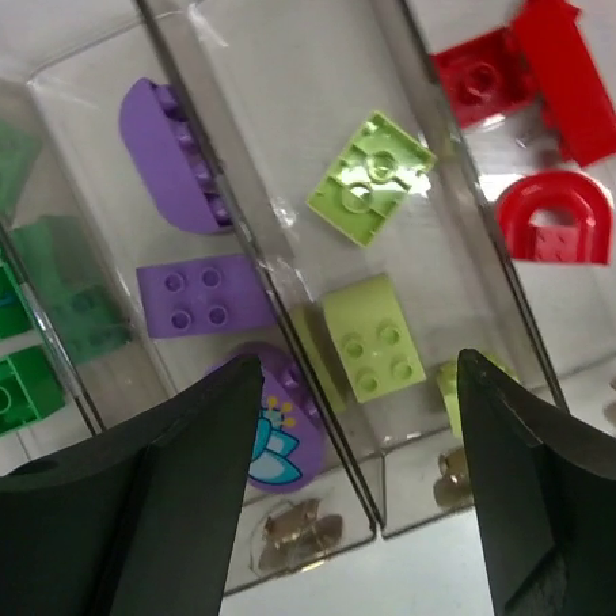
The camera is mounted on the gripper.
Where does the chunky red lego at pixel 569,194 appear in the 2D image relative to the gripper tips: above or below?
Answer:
above
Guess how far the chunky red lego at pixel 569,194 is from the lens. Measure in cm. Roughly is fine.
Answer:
roughly 22cm
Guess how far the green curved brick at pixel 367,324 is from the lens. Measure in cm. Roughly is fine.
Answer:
roughly 22cm
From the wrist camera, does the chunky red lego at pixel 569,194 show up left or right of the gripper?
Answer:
right
